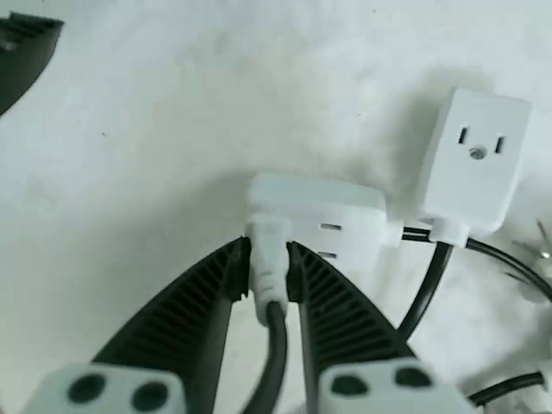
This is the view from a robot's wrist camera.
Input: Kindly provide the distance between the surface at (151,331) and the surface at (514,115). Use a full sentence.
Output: The Euclidean distance from the surface at (151,331) to the surface at (514,115) measures 15.2 cm.
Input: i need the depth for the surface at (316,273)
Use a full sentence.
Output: The surface at (316,273) is at a depth of 11.7 cm.
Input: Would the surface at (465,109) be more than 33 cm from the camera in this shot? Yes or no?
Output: no
